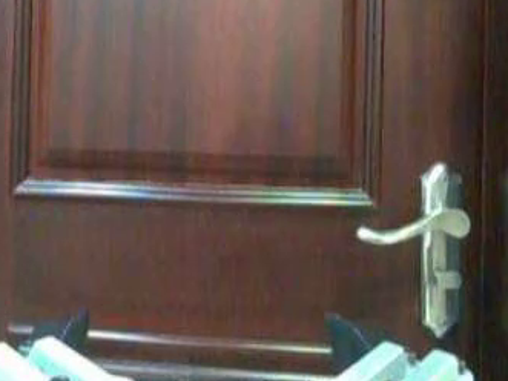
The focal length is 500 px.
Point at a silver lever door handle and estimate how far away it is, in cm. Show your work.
Position in the image: (450, 221)
Endpoints: (356, 232), (469, 221)
Span in pixels = √((469 - 356)² + (232 - 221)²) = 114 px
True span ≈ 11.8 cm
Distance from the camera = focal length · true span / span in pixels = 500 · 11.8 / 114 = 51.8 cm
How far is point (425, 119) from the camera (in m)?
0.559
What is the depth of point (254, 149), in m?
0.581
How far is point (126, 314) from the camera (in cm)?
59.6
